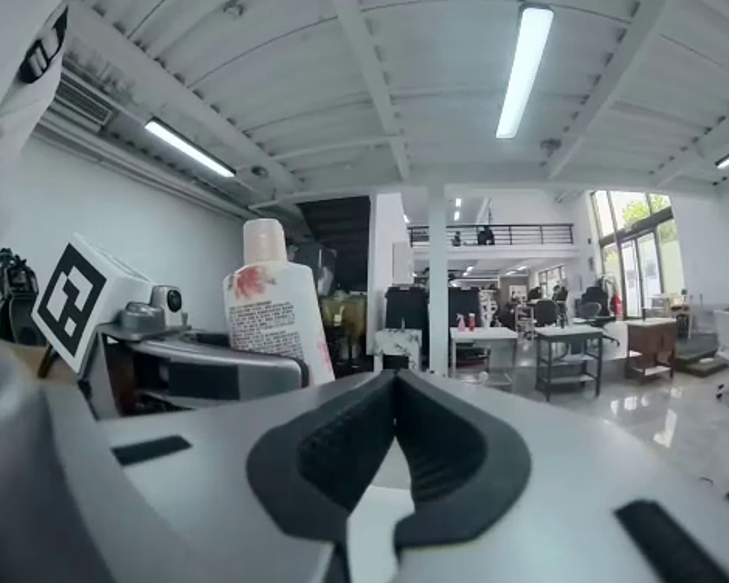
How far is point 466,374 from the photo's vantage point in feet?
8.863

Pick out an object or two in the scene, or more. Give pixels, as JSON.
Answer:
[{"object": "bottle", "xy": [275, 310]}]

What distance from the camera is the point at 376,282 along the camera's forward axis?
340.5 cm

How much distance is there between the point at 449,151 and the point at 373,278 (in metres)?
1.994

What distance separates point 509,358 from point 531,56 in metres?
3.125

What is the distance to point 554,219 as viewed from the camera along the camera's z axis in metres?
3.971

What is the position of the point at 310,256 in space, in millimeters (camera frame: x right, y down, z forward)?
(-848, -537, 3663)

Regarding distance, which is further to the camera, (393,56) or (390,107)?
(390,107)

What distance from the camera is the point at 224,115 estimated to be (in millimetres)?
1966

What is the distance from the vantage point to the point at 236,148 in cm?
237.9

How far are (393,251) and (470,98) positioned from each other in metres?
3.052

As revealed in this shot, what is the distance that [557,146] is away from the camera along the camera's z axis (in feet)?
4.727

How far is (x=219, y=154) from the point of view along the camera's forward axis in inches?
105.82

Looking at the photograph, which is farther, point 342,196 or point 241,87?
point 342,196

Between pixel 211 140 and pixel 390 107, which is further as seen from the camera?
pixel 211 140

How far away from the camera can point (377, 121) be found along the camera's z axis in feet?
6.748

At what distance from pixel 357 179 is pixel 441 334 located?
241.3 cm

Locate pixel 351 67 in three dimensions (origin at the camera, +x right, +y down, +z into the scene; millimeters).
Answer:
(-168, -1782, 1398)
